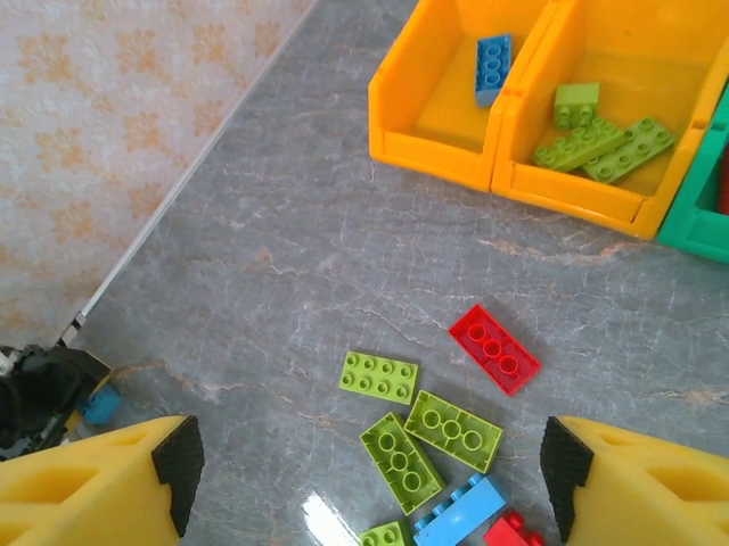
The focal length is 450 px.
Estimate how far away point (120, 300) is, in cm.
52.1
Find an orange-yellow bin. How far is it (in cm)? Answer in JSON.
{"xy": [431, 150], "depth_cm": 37.4}
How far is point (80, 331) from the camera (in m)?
0.529
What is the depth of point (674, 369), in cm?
29.5
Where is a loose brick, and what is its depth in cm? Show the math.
Location: (452, 431)
Edges: (411, 410), (496, 453)
Apparent span = sqrt((496 - 411)^2 + (453 - 410)^2) = 95 px
Physical span ≈ 6.5 cm
Depth = focal length * physical span / apparent span = 450 * 6.5 / 95 = 30.8 cm
